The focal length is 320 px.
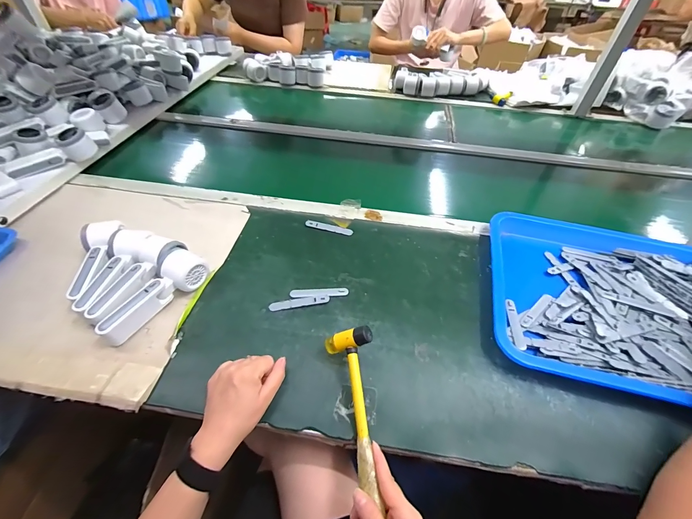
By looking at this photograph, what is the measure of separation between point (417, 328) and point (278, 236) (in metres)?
0.32

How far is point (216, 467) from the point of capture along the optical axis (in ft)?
1.13

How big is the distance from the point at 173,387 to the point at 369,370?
264mm

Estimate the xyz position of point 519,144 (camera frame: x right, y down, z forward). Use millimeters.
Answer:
(689, -457, 1259)

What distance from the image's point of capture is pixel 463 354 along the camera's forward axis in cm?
46.0

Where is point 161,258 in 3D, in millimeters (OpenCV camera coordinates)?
(-289, -1, 495)

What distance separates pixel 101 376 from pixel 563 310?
676 mm

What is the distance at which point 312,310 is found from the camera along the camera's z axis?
0.51 metres

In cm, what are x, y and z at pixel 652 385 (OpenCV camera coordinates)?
(38.8, 15.9, 40.1)

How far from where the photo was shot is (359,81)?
53.12 inches

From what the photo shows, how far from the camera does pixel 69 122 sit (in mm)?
753

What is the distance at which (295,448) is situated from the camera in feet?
1.50

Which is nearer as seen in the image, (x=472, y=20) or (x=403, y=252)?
(x=403, y=252)

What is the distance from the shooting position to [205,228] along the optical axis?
657 mm

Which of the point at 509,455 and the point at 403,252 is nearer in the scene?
the point at 509,455

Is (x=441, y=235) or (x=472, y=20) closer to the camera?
(x=441, y=235)

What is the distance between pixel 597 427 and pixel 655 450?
5.6 cm

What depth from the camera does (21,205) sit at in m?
0.62

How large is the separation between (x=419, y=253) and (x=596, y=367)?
1.009ft

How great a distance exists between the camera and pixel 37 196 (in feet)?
2.12

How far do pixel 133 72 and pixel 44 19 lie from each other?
1.918 ft

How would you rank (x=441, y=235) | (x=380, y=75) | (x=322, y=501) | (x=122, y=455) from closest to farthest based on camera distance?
(x=322, y=501), (x=441, y=235), (x=122, y=455), (x=380, y=75)

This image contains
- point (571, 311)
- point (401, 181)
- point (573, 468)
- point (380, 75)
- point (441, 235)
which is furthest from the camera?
point (401, 181)
